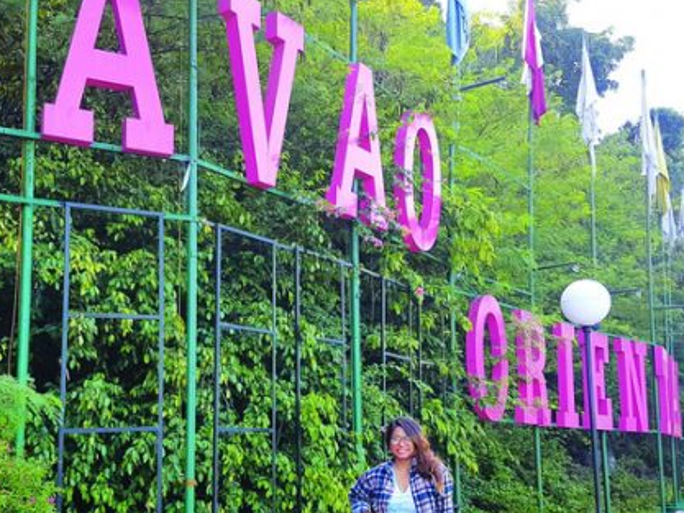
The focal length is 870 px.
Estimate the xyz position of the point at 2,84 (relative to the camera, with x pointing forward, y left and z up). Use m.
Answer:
(9.42, 3.70, 1.87)

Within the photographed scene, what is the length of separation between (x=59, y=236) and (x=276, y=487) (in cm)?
333

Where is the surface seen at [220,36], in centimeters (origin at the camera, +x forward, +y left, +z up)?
(1080, 150, 268)

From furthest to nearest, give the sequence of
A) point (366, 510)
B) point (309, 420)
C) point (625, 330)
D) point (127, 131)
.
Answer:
point (625, 330) > point (309, 420) > point (127, 131) > point (366, 510)

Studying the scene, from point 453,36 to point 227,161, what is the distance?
4.48m

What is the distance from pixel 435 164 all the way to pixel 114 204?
4.67 meters

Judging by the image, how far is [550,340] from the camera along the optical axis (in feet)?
57.3

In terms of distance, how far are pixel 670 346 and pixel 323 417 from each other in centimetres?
1731

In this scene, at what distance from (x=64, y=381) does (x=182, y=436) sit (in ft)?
4.84

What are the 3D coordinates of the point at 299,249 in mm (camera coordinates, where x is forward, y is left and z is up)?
(9432, 466, 68)

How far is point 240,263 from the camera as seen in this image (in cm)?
1011

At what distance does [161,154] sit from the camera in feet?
25.8

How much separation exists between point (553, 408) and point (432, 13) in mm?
8346

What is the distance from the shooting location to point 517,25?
81.3ft

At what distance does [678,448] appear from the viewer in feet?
84.7

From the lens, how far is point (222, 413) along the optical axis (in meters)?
8.70

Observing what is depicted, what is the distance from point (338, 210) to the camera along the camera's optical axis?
9.93 meters

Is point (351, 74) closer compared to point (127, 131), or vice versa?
point (127, 131)

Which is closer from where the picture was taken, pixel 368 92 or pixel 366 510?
pixel 366 510

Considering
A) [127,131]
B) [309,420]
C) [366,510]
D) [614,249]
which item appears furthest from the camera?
[614,249]

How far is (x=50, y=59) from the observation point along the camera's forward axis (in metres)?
9.90

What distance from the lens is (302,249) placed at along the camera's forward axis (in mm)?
9630
